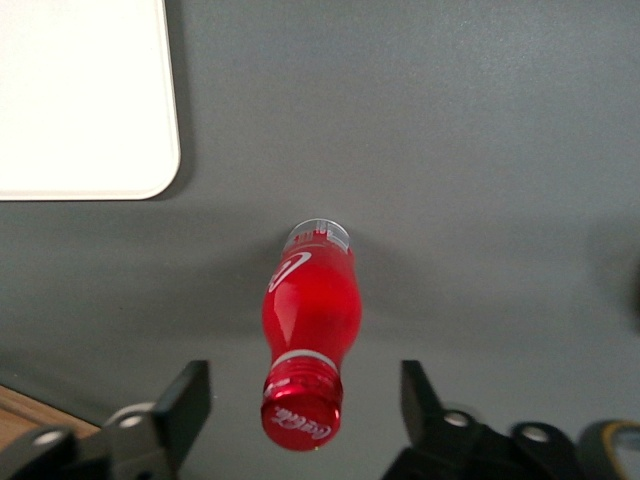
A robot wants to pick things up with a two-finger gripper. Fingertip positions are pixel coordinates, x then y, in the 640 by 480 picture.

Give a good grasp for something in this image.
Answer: [[241, 351], [368, 354]]

